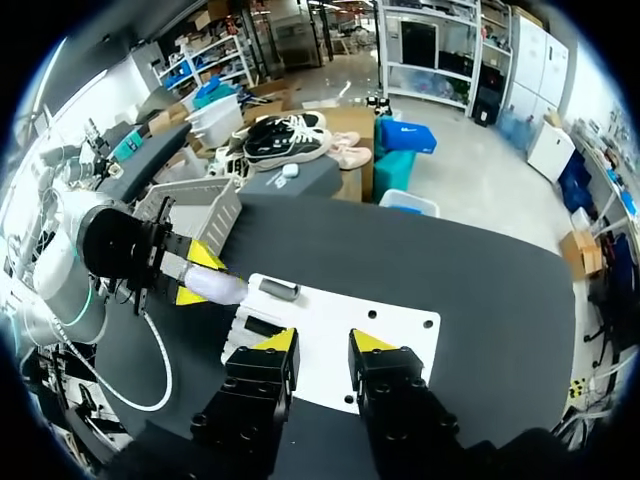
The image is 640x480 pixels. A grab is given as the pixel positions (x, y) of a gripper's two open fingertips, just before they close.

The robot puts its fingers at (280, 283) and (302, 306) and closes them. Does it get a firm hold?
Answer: No

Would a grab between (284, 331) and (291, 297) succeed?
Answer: No

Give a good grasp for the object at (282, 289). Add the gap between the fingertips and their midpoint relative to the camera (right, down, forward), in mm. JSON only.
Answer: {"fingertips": [[279, 306], [288, 281]], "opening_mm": 41, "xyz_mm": [-60, 63, 304]}

